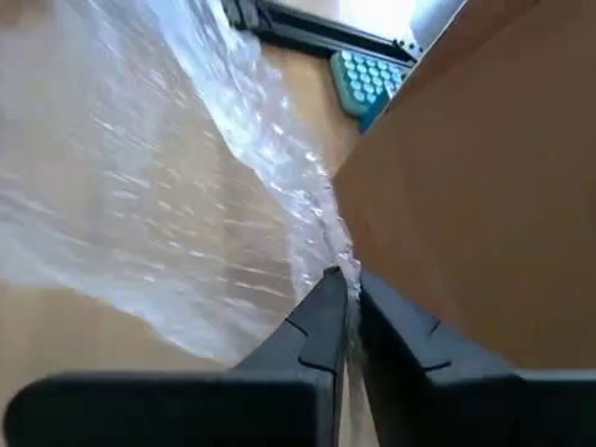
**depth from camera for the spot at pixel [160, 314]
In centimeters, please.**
29.3 centimeters

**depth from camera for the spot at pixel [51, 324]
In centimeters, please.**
26.6 centimeters

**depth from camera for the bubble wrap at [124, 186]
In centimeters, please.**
32.8 centimeters

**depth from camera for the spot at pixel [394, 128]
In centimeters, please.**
25.4 centimeters

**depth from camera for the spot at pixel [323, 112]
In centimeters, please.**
49.7 centimeters

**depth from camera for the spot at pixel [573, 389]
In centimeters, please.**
3.4 centimeters

